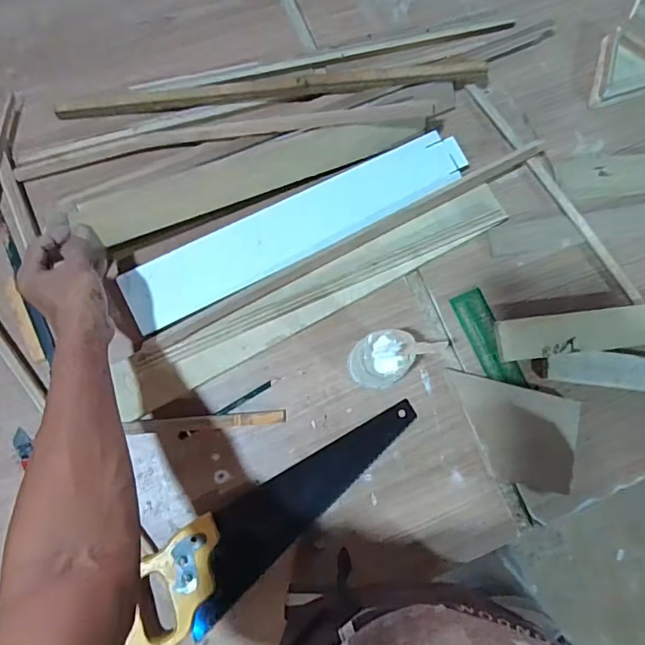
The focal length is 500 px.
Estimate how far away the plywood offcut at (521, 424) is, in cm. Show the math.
Edges: (446, 377), (581, 411)
Real size ≈ 17.1 cm
Apparent size = √((581 - 446)² + (411 - 377)²) = 139 px
Depth = focal length · real size / apparent size = 500 · 17.1 / 139 = 61.5 cm
